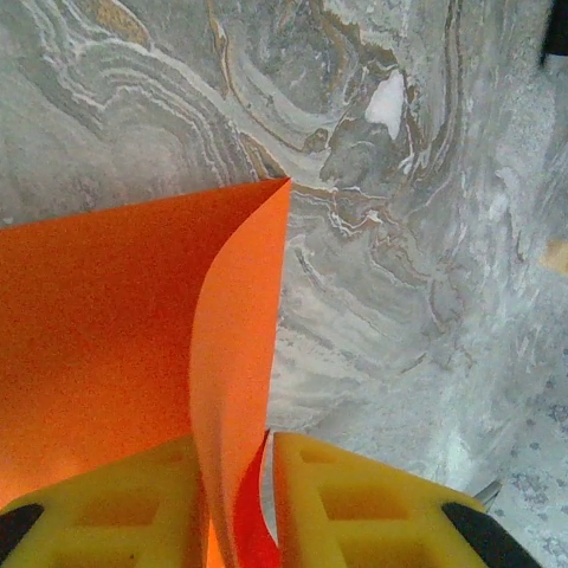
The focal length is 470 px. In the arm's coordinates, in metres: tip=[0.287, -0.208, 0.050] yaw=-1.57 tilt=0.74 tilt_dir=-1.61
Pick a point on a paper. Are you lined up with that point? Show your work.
Paper: at (52, 344)
Going straight down, the gripper lands at: (145, 377)
Error right in the picture ≈ -0.020 m
Error up in the picture ≈ 0.019 m
Picture right, in the arm's axes = (cos(yaw), sin(yaw)) = (cos(-1.57), sin(-1.57)) = (0.001, -1.000)
Picture up, in the arm's axes = (-sin(yaw), cos(yaw)) = (1.000, 0.001)
Move = error right × picture right + error up × picture up = -0.020 × (0.001, -1.000) + 0.019 × (1.000, 0.001) = (0.019, 0.020) m
New position = tip + move = (0.287, -0.208) + (0.019, 0.020) = (0.306, -0.188) m
Distance to move = √(0.019² + 0.020²) = 0.028 m
Lined up (within 0.02 m)? 0.028 ≥ 0.02, so no
